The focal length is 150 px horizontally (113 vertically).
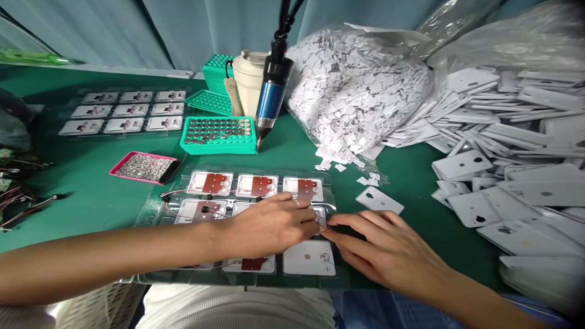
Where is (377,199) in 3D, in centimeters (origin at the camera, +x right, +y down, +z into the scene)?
(14.8, 8.4, 30.3)

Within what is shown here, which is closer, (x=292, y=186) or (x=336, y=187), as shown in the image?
(x=292, y=186)

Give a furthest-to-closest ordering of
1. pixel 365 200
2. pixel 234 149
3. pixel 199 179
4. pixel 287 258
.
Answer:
pixel 365 200 > pixel 234 149 > pixel 199 179 > pixel 287 258

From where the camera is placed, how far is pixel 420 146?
434 mm

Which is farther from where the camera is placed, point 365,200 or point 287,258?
point 365,200

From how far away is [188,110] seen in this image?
1.067 feet

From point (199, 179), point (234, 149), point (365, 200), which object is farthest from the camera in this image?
point (365, 200)

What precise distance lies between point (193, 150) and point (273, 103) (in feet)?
0.578

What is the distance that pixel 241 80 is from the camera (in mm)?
253

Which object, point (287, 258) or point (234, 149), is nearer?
point (287, 258)

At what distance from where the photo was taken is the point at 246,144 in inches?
10.62

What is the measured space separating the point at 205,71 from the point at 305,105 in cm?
26.4

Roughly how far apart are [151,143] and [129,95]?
0.688 feet

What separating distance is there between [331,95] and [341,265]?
0.364 meters

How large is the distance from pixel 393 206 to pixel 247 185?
261 millimetres

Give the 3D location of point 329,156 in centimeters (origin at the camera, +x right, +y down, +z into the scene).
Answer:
(7.4, -2.1, 34.1)

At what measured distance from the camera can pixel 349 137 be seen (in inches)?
13.26

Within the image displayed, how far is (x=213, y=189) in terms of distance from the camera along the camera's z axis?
0.761ft

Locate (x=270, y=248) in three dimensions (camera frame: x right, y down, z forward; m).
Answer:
(-0.023, 0.117, 0.152)

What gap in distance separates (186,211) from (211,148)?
145 mm

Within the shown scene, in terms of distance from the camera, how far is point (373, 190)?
31.2cm

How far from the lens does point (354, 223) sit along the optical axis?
205 millimetres

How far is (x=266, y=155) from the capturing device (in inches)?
12.25
